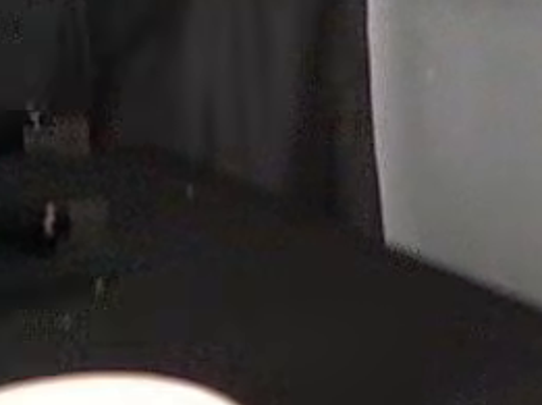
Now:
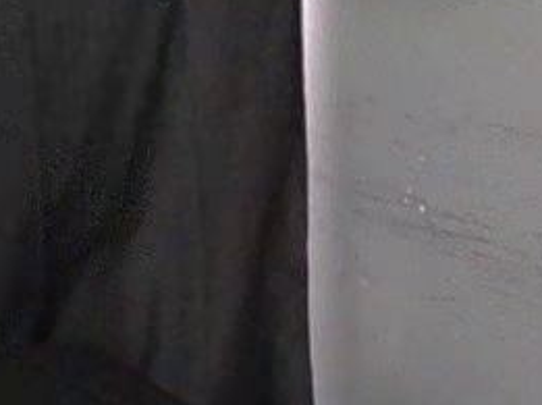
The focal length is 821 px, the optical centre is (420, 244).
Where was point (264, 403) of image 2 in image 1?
[330, 205]
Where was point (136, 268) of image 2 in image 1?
[187, 63]
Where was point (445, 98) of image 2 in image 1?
out of view
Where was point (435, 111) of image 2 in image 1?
out of view
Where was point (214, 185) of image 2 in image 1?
out of view
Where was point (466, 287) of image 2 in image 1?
out of view
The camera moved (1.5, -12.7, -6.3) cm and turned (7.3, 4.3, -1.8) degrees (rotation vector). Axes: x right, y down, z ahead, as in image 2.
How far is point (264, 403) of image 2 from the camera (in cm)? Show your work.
Same point in image 1: (330, 205)
Lens distortion: small
With the camera's turn undone = (330, 205) rotated by (-7.3, -4.3, 1.8) degrees = (266, 306)
Parallax in y = 306 − 403 = -97 px
Pixels from centre = 306 − 244 = 62 px
Depth = (focal length × move down − pixels from centre × move ahead) / parallax = (821 × (-12.7) − 62 × (-6.3)) / (-97) = (-10426.7 − (-390.6)) / (-97) = -10036.1 / (-97) = 103.5 cm
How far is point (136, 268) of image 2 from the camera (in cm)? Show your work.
Same point in image 1: (187, 63)
Lens distortion: small
With the camera's turn undone = (187, 63) rotated by (-7.3, -4.3, 1.8) degrees = (129, 159)
Parallax in y = 159 − 268 = -109 px
Pixels from centre = 159 − 244 = -85 px
Depth = (focal length × move down − pixels from centre × move ahead) / parallax = (821 × (-12.7) − (-85) × (-6.3)) / (-109) = (-10426.7 − 535.5) / (-109) = -10962.2 / (-109) = 100.6 cm
